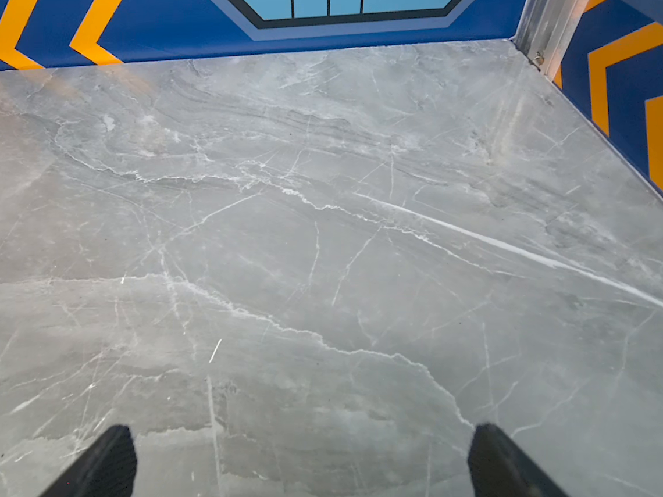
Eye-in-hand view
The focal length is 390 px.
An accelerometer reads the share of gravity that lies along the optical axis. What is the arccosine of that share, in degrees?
Around 39 deg

